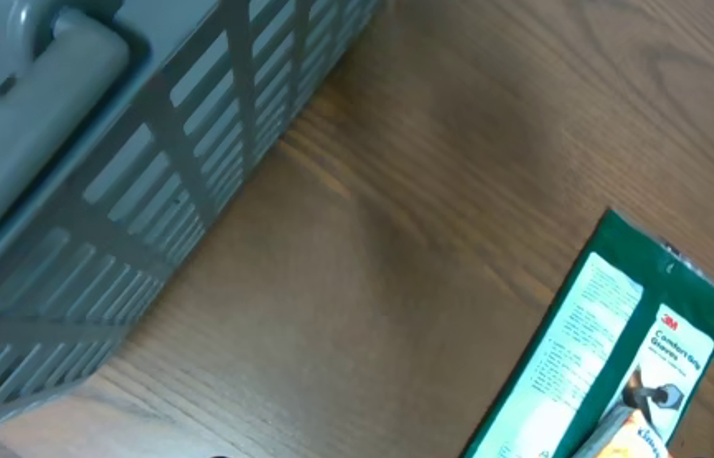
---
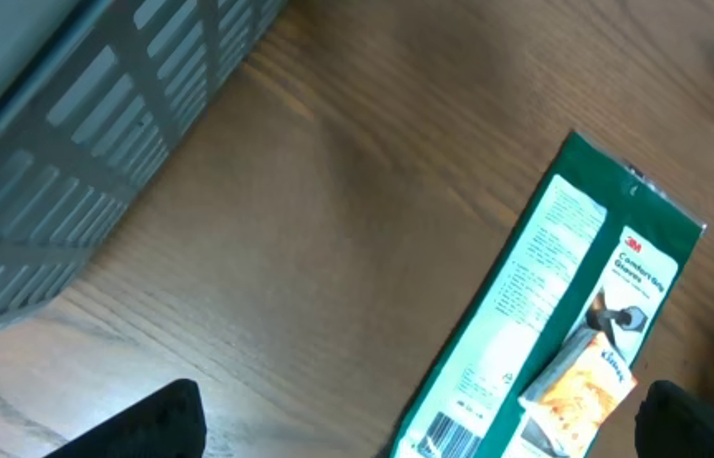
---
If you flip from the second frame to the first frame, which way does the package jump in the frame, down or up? Down.
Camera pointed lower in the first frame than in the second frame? No.
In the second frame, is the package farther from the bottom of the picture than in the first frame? Yes.
